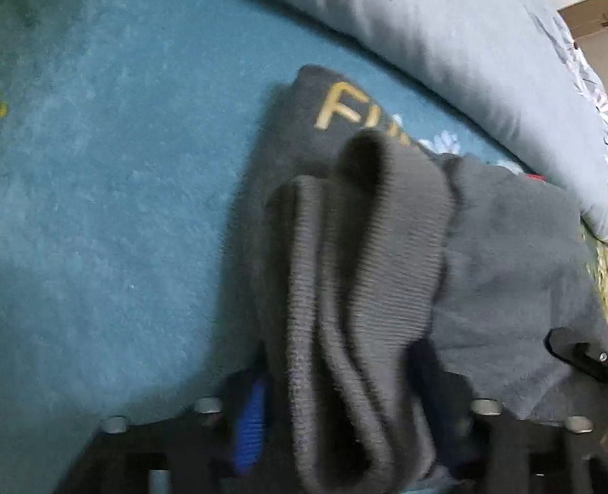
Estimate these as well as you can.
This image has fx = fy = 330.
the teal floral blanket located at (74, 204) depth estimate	95 mm
